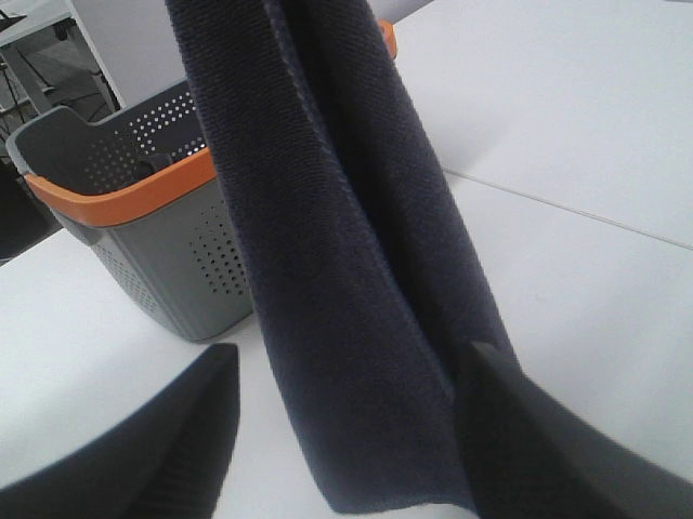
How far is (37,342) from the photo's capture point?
0.637 m

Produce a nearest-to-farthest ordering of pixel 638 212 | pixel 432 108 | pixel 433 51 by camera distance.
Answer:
pixel 638 212, pixel 432 108, pixel 433 51

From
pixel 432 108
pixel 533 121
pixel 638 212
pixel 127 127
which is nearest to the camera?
pixel 638 212

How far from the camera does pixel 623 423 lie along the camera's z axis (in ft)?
1.326

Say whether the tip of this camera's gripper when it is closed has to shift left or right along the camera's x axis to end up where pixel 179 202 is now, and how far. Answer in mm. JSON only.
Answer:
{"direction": "left", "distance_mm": 142}

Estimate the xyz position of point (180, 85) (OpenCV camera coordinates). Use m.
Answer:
(-0.215, -0.200, 0.703)

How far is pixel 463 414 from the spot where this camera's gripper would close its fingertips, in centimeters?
2.6

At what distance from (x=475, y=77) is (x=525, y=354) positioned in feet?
1.849

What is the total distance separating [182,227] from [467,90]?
0.561m

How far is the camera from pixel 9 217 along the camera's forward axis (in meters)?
2.237

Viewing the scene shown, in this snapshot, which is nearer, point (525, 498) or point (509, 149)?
point (525, 498)

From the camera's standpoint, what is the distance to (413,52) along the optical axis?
3.382ft

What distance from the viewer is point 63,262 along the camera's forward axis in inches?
29.82

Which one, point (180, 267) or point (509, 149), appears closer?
point (180, 267)

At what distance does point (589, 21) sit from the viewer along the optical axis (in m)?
0.954

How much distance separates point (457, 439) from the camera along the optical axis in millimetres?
117

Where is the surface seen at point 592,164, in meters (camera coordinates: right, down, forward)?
(0.291, -0.090, 0.645)

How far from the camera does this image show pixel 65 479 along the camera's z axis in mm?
68

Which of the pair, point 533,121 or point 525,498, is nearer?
point 525,498

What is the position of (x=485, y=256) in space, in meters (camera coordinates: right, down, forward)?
(0.146, 0.017, 0.571)

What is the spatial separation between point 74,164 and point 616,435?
62.0 cm

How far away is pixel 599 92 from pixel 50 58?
409.5 cm

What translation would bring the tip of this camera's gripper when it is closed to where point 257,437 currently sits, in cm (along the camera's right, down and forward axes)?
(-7.7, 13.8, 34.7)

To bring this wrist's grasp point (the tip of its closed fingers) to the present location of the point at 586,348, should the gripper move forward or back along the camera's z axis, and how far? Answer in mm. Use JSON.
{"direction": "forward", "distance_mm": 338}

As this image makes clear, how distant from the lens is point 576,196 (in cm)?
61.0

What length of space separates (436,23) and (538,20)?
206mm

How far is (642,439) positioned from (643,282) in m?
0.159
